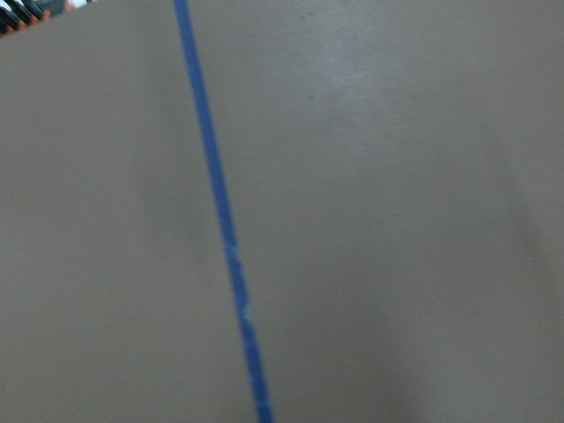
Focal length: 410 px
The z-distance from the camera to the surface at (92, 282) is 0.292 m.
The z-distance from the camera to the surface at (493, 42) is 0.261 m.
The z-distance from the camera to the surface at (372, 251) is 0.260 m.
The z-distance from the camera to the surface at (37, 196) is 0.308 m.
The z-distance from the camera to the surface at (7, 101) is 0.325 m.
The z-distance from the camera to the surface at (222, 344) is 0.271 m.
